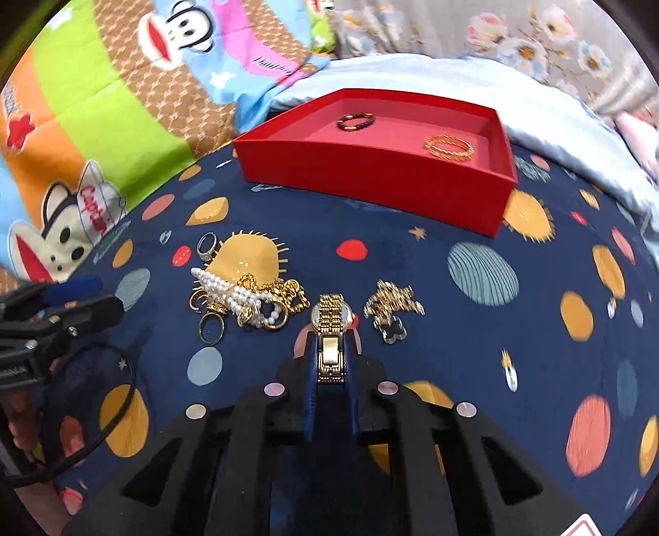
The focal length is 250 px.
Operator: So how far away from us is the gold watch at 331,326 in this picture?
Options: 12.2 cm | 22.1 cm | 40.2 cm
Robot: 12.2 cm
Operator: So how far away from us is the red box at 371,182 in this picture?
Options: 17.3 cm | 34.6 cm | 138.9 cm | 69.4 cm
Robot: 17.3 cm
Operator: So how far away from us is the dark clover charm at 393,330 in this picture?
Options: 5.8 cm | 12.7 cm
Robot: 12.7 cm
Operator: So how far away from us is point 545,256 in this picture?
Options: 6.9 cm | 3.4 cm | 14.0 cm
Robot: 14.0 cm
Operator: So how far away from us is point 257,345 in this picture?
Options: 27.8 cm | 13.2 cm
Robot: 13.2 cm
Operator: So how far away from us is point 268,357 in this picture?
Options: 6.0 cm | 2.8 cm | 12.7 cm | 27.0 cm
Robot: 12.7 cm
